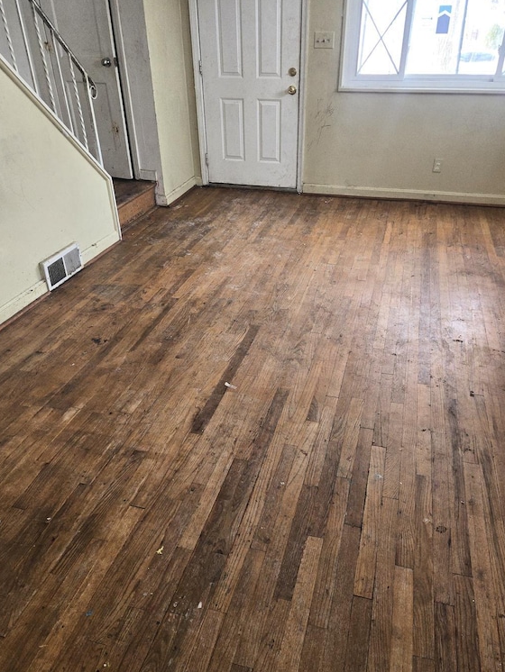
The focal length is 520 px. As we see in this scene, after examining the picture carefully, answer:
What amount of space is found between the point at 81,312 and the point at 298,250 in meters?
1.74

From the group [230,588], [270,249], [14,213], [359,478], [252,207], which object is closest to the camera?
[230,588]

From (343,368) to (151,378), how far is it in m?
1.01

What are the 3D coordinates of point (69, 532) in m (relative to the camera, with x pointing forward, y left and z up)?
(1.88, 0.66, -0.72)

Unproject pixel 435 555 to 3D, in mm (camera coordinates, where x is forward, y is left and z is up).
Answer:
(1787, -631, -760)

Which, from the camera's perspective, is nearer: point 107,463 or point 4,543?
point 4,543

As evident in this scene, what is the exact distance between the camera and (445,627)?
1571 mm

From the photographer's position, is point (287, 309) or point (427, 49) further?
point (427, 49)

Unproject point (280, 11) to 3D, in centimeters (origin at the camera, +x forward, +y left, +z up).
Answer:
(462, -25, 282)

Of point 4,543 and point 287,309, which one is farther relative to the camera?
point 287,309

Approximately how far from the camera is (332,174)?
516cm

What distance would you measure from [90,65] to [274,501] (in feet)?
13.7

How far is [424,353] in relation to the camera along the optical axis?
287 centimetres

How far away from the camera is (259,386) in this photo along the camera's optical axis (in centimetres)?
265

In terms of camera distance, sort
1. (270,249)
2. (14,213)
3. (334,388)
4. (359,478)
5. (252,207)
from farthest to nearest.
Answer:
(252,207) → (270,249) → (14,213) → (334,388) → (359,478)

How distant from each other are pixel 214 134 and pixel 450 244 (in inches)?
102

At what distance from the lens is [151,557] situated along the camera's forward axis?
1.79 metres

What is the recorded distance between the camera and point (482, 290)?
350cm

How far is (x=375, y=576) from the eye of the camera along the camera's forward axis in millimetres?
1721

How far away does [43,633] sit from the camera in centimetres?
156

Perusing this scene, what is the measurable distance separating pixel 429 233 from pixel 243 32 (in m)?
2.48

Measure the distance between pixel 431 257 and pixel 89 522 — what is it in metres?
3.13

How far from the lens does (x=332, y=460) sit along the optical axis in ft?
7.20
